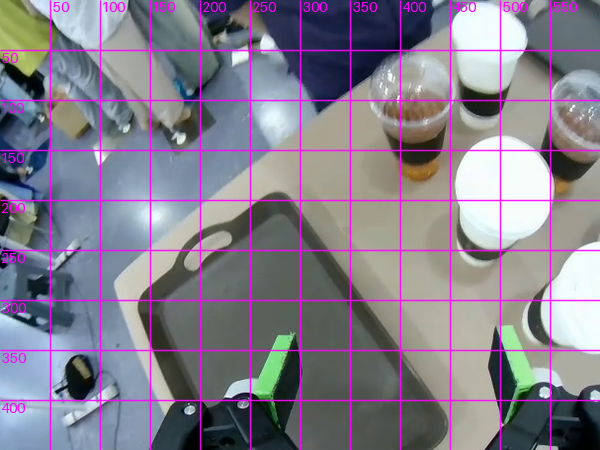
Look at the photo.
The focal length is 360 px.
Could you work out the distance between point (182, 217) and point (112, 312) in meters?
Approx. 0.63 meters.
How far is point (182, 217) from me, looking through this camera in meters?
Approx. 1.70 meters.
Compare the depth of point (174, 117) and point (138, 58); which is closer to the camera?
Point (138, 58).
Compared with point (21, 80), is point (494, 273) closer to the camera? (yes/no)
Yes.
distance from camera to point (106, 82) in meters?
Approx. 1.85 meters.
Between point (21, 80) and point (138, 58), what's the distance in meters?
Approx. 2.91 meters.
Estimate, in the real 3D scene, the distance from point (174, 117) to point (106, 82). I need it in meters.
Approx. 0.57 meters.
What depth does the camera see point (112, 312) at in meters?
Approx. 1.64 meters.
